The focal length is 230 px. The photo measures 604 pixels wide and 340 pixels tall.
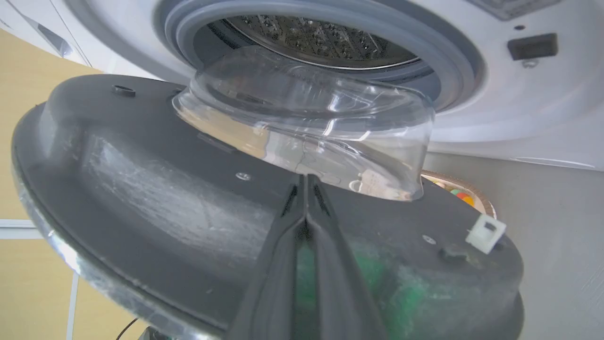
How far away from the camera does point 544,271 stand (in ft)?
1.398

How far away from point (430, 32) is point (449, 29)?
0.011 m

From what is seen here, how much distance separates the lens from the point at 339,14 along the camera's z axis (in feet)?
0.472

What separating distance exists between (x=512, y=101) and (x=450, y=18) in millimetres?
142

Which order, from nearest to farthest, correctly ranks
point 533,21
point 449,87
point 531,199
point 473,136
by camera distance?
point 533,21, point 449,87, point 473,136, point 531,199

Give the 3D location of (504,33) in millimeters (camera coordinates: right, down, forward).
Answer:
(118, -77, 128)

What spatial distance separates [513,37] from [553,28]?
20 millimetres

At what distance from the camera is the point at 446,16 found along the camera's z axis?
0.129 meters

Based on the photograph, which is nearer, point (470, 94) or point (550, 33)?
point (550, 33)

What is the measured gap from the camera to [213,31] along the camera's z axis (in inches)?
13.30

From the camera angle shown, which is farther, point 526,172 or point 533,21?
point 526,172

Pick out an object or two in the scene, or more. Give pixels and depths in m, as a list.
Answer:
- washing machine (519, 113): 0.228 m

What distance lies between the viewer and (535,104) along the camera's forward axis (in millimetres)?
199

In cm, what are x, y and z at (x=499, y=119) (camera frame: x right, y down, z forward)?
(22.7, -5.4, 25.8)

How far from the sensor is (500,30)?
5.00 inches

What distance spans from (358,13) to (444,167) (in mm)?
564

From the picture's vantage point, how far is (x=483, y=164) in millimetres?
526

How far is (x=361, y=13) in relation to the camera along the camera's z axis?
14.2 centimetres
